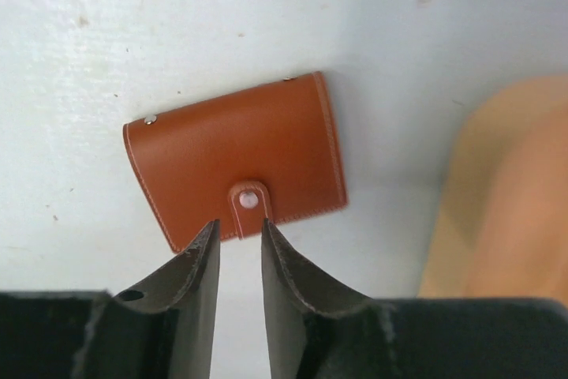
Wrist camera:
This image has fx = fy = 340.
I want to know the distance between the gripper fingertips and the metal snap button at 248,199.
0.03 meters
